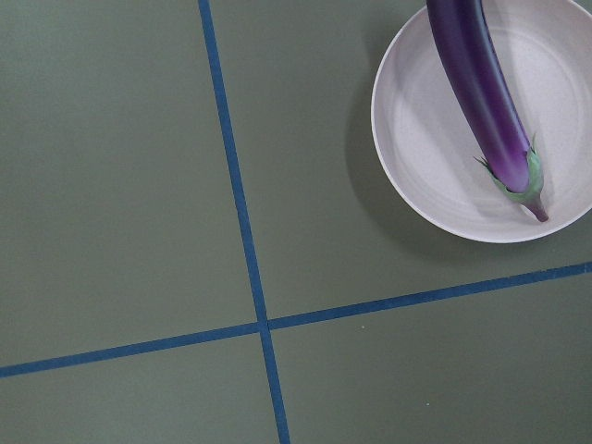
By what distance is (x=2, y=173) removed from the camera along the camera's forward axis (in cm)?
41.9

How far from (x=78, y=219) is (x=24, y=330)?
121 millimetres

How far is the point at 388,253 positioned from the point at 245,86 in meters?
0.21

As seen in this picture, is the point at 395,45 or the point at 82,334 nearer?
the point at 395,45

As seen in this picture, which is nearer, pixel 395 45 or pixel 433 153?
pixel 395 45

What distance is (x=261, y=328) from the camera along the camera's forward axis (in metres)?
0.41

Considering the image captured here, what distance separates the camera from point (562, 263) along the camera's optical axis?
407 millimetres

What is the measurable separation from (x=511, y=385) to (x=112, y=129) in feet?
1.49

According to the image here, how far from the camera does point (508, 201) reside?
0.40 metres

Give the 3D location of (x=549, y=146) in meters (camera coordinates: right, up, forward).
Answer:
(0.236, 0.073, 0.400)

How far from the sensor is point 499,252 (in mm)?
408

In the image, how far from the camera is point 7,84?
1.370 ft

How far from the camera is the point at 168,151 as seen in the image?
41.4 cm

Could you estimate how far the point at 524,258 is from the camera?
1.337 ft

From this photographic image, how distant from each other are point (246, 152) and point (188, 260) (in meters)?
0.12

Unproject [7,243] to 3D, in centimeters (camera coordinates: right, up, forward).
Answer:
(-28.2, -1.9, 41.9)

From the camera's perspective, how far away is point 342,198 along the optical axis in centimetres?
41.1

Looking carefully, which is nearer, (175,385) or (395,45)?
(395,45)

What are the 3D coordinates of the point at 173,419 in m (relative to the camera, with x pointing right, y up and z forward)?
(-0.119, -0.189, 0.417)

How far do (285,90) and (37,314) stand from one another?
325mm

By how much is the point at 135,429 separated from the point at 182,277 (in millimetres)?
156
